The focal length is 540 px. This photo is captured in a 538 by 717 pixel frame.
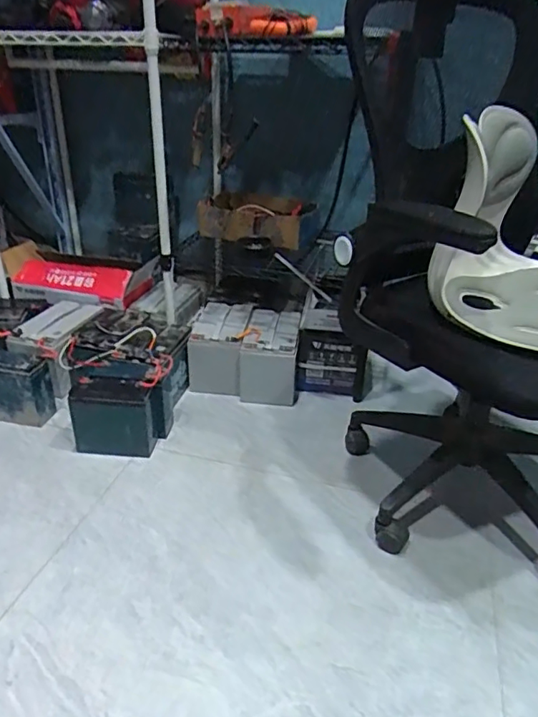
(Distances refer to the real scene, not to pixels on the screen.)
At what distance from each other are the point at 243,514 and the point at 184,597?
0.245 m

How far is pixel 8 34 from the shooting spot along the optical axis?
4.339 feet

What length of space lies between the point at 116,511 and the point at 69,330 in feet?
1.954

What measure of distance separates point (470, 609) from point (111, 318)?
3.828 feet

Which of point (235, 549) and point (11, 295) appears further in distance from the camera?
point (11, 295)

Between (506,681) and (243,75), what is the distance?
164.8 cm

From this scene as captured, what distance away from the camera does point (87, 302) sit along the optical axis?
5.376 feet

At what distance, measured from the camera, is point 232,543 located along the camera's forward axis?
3.612 ft

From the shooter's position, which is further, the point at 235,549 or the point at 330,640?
the point at 235,549

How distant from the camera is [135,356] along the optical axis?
138.8 cm

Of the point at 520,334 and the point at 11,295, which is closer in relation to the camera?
the point at 520,334

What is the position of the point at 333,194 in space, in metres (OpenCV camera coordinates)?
(0.205, -0.525, 1.729)

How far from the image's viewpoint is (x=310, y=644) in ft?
2.892

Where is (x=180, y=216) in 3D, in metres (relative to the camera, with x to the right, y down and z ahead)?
(-0.289, -0.465, 1.770)

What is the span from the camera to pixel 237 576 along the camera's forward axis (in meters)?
1.016

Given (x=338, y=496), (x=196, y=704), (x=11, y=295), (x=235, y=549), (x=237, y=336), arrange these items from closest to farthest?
(x=196, y=704)
(x=235, y=549)
(x=338, y=496)
(x=237, y=336)
(x=11, y=295)

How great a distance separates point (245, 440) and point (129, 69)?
3.394ft

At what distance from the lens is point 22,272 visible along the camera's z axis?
172.3cm

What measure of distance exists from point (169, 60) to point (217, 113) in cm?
29.0

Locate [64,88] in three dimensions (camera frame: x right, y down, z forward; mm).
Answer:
(-642, -849, 1702)

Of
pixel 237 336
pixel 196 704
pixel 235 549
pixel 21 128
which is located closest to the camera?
pixel 196 704

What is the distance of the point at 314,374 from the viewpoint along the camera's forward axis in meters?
1.548

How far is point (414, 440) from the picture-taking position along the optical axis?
1217mm
